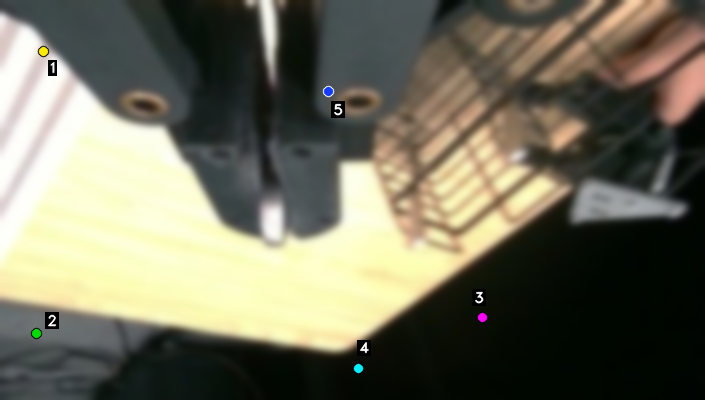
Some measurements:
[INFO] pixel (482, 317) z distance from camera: 1.5m
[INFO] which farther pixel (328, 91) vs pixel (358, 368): pixel (358, 368)
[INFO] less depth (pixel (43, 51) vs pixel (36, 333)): pixel (43, 51)
